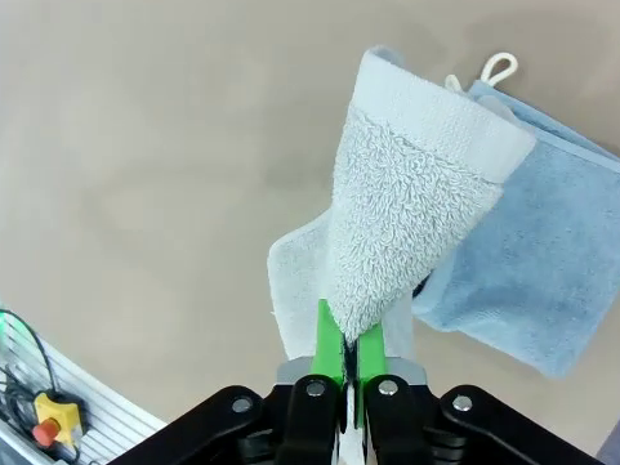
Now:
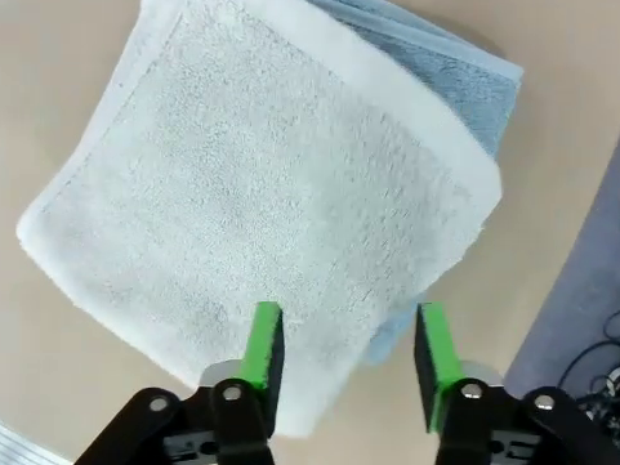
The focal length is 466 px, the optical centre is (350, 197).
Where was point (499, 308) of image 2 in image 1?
out of view
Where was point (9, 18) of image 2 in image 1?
[299, 110]
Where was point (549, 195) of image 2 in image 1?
out of view
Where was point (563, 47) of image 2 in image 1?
out of view
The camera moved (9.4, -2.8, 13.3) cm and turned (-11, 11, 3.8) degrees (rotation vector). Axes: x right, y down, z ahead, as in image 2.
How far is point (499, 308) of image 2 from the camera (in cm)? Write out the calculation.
Match in image 1: out of view, so can't triangulate
Depth by eye: about 27.0 cm
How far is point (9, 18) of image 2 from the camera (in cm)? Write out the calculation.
Match in image 1: (299, 110)
Lens distortion: too large to triangulate
Depth by eye: about 22.4 cm
